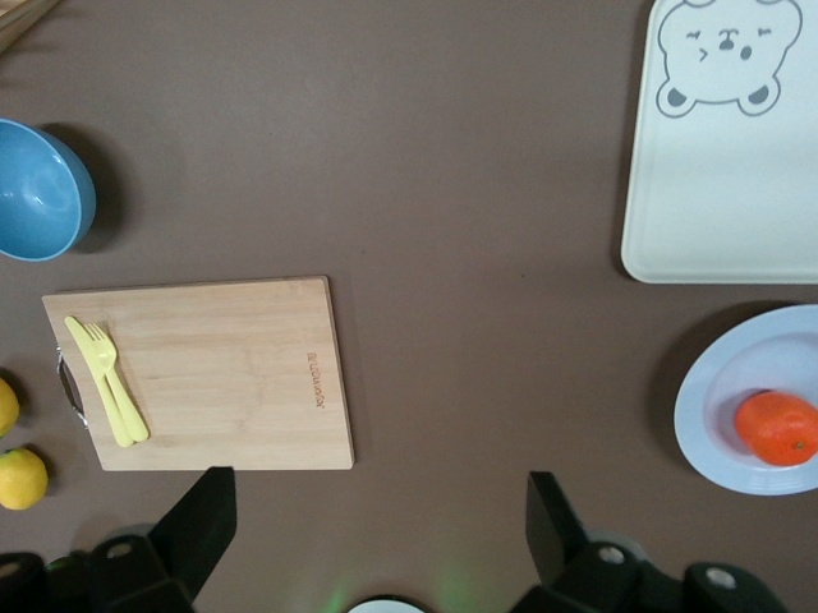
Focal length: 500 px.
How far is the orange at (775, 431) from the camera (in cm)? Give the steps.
Physical size ≈ 7.5 cm
Endpoints: (775, 391), (775, 465)
Size in the image = 465 − 391 = 74 px
Distance = focal length × physical size ÷ size in the image = 500 × 7.5 ÷ 74 = 50.7 cm
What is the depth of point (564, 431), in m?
0.572
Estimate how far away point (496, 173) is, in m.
0.482
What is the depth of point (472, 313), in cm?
53.3
